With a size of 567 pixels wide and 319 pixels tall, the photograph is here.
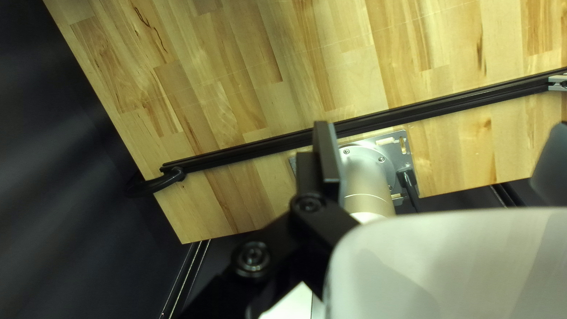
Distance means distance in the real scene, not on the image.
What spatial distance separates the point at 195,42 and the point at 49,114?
272 millimetres

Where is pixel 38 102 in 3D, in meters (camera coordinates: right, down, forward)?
(-0.379, -0.087, 0.572)

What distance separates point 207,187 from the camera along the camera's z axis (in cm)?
64.8

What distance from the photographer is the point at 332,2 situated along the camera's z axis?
47.9 centimetres

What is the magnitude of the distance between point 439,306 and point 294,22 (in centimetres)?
48.3

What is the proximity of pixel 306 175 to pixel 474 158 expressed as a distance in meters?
0.531

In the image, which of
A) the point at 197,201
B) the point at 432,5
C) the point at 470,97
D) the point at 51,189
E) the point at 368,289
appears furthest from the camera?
the point at 197,201

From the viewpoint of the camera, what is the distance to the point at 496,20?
1.543 feet

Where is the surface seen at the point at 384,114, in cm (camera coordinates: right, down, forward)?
(14.9, -6.7, 54.4)

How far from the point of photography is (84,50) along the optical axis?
54.7cm

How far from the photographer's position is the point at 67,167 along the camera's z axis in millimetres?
617

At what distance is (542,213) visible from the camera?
3.10 inches

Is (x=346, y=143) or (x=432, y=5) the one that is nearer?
(x=432, y=5)

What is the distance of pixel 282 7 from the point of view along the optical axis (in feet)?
1.601

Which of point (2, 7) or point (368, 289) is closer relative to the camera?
point (368, 289)

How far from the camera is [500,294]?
63 millimetres

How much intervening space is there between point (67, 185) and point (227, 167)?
26.3 cm

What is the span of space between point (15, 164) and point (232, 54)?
0.344 meters

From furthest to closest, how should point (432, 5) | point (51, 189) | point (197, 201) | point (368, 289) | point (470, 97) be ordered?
point (197, 201)
point (51, 189)
point (470, 97)
point (432, 5)
point (368, 289)

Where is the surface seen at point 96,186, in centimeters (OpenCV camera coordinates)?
(-33.8, 4.8, 67.6)

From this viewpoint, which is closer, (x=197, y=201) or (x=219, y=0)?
(x=219, y=0)

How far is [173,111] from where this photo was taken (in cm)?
58.2

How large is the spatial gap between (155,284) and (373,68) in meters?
0.644
